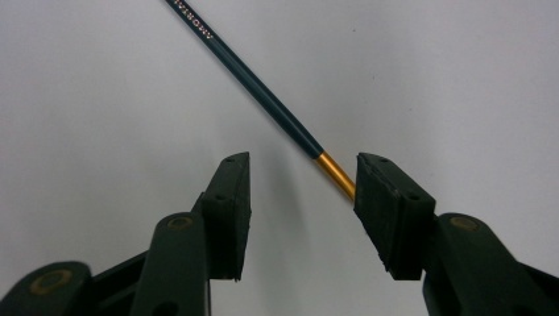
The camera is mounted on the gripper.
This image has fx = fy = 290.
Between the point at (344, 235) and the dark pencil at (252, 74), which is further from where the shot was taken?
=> point at (344, 235)
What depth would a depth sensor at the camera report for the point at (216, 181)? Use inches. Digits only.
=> 3.1
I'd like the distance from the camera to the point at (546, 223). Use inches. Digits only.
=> 7.1
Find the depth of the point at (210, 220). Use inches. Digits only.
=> 2.8
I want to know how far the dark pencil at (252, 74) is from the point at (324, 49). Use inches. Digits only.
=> 1.4
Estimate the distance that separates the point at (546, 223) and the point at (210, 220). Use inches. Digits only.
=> 8.6
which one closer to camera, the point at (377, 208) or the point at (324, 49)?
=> point at (377, 208)
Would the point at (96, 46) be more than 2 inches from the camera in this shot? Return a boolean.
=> true
